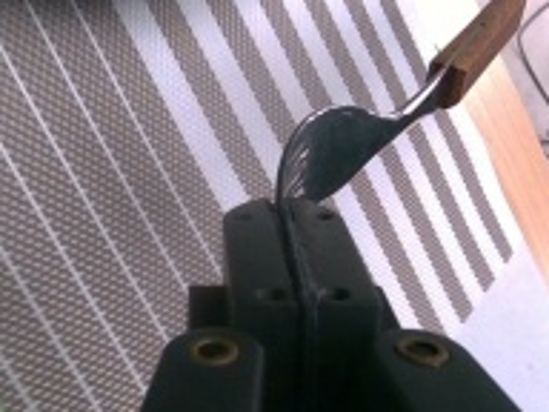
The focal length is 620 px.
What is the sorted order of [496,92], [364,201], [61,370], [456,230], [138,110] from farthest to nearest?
[496,92]
[456,230]
[364,201]
[138,110]
[61,370]

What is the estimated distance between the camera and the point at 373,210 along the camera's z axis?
23.0 centimetres

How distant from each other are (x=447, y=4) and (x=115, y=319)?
0.249m

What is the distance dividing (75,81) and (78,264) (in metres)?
0.047

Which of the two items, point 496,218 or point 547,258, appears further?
point 547,258

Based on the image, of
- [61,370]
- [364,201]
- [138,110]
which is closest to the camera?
[61,370]

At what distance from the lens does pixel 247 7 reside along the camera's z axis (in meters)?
0.205

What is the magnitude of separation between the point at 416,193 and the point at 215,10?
4.26 inches

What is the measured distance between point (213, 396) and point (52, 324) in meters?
0.090

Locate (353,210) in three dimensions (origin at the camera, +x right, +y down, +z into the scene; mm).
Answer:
(27, 2, 223)

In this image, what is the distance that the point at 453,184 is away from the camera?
270 mm

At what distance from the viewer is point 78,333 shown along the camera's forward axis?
0.146 meters

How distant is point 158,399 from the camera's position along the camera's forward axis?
0.211 feet

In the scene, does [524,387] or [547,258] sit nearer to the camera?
[524,387]

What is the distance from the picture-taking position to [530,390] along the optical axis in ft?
0.933

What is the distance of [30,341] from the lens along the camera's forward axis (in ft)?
0.451

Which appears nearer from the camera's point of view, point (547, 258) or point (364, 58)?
point (364, 58)

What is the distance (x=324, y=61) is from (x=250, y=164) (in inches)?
2.29

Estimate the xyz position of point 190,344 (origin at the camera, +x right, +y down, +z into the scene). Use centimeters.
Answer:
(-1.0, 1.7, 7.4)

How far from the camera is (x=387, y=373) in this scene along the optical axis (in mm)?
71

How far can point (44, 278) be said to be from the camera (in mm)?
143

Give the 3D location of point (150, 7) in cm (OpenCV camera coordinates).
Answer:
(-3.6, -5.7, 17.8)

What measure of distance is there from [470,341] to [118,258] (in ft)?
0.529
